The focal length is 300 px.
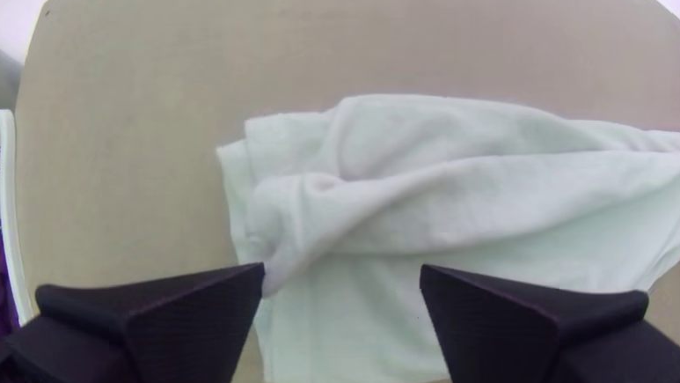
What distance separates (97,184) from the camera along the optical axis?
0.536 feet

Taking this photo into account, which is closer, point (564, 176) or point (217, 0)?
point (564, 176)

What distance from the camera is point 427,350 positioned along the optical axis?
15.6cm

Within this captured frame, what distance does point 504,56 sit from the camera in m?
0.17

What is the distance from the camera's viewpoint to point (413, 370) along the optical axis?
15.9cm

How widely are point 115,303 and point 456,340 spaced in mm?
91

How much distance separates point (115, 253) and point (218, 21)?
0.17 metres

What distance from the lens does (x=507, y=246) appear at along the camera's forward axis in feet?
0.49

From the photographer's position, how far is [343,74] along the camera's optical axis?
0.17 metres

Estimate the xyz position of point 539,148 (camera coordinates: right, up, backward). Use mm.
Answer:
(112, 24, -142)

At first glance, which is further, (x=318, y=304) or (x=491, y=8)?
(x=491, y=8)

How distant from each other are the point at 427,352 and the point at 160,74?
0.24m

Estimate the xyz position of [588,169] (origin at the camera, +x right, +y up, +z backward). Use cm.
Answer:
(15.1, 1.4, -13.8)

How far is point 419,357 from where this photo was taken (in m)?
0.16

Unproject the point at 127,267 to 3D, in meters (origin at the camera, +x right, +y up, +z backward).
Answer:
(-0.143, -0.050, -0.162)

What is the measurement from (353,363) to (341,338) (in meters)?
0.02

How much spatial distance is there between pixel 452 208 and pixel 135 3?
0.27 metres

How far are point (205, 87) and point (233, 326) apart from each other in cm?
14.4

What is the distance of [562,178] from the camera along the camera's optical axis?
139 millimetres

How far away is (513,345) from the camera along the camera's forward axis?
0.05 meters

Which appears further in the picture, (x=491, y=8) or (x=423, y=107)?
(x=491, y=8)
